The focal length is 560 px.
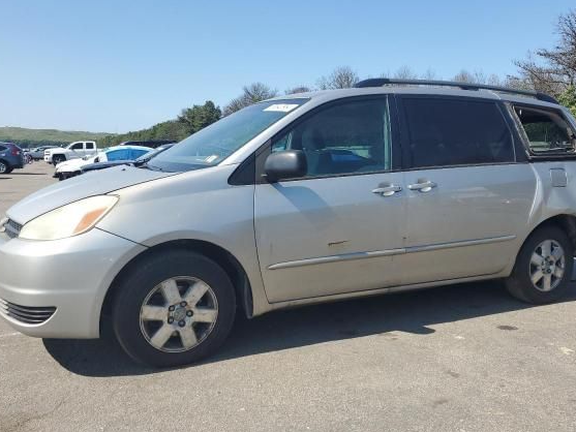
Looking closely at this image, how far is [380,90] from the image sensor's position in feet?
14.3

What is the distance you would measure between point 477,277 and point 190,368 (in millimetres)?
2479

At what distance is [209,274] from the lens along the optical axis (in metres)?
3.59

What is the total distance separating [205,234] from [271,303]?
71cm

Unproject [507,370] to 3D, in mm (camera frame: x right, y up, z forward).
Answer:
(1406, -992, 3565)

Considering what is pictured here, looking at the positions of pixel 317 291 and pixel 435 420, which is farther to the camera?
pixel 317 291

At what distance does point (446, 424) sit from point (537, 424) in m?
0.48

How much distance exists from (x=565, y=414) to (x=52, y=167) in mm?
43221

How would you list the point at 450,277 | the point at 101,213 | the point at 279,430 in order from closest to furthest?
1. the point at 279,430
2. the point at 101,213
3. the point at 450,277

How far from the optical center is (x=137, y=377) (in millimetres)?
3484

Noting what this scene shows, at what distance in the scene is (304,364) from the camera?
3.67 m

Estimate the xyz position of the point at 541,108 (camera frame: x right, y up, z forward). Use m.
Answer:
(2.31, 0.99, 5.09)

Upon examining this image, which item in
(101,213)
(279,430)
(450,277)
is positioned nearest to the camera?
(279,430)

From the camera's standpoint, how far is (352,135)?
13.6ft

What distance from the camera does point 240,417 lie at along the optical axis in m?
2.99

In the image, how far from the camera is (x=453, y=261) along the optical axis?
4.42 meters

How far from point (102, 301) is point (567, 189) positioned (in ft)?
12.9

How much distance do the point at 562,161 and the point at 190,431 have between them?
12.7 feet

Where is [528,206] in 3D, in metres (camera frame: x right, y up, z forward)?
(2.02, 0.08, 4.66)

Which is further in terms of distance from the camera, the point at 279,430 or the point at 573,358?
the point at 573,358

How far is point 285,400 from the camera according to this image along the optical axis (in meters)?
3.17

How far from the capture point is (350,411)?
3.03 metres
